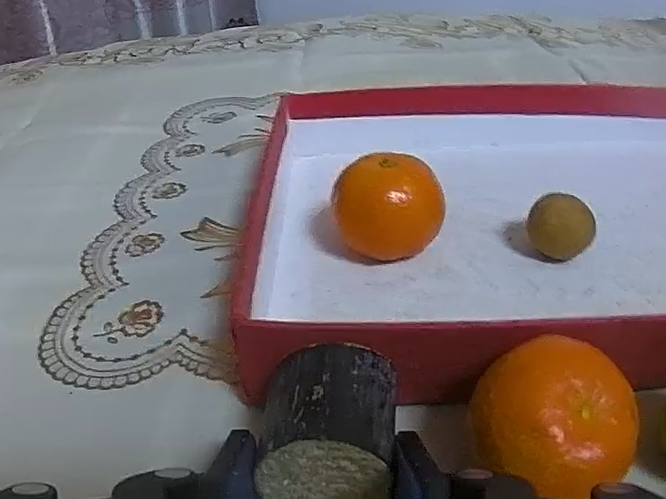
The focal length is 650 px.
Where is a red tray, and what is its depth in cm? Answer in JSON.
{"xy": [648, 152], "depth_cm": 31.7}
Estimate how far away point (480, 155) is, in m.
0.32
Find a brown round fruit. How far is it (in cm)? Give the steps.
Pixel: (560, 227)
Endpoints: (535, 201), (583, 249)
Apparent size = √((583 - 535)² + (249 - 201)²) = 68 px
Physical size ≈ 2.5 cm
Distance from the camera = focal length · physical size / apparent size = 650 · 2.5 / 68 = 23.9 cm
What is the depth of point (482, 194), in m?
0.29
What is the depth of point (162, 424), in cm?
19.0
